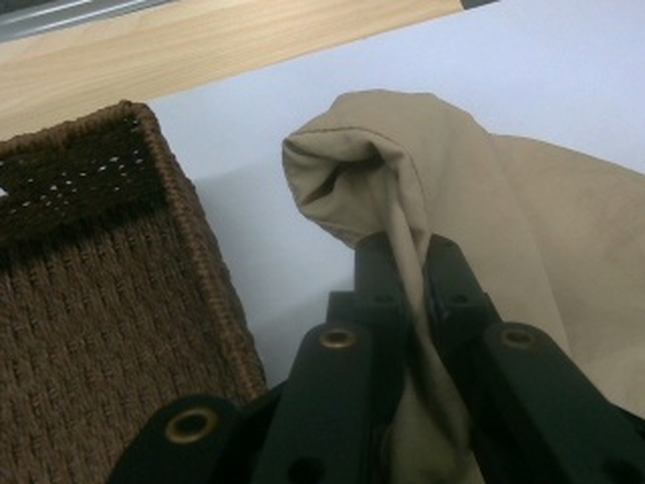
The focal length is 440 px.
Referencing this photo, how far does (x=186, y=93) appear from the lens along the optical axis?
1.245 ft

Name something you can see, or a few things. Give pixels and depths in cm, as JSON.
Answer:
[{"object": "basket", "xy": [65, 301], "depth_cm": 32.9}, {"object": "beige garment", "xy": [458, 202], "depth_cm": 12.7}]

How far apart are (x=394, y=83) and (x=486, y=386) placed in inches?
14.62

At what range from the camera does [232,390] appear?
320mm

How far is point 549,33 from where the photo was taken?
420mm

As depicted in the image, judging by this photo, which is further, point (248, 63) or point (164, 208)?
point (248, 63)

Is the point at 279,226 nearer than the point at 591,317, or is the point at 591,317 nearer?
the point at 591,317

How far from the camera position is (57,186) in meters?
0.29

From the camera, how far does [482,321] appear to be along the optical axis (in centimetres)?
7.7

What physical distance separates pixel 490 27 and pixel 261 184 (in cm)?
27.6

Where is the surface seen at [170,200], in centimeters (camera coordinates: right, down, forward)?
(-7.9, -2.2, 23.8)

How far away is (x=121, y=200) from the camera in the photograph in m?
0.34

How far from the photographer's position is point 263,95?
0.38 metres

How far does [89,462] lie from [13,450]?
4.9 centimetres

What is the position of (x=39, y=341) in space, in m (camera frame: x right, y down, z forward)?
(-0.197, 0.070, 0.322)

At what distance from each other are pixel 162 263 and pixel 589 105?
415 millimetres

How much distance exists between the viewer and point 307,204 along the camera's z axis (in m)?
0.13

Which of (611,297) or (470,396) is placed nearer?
(470,396)
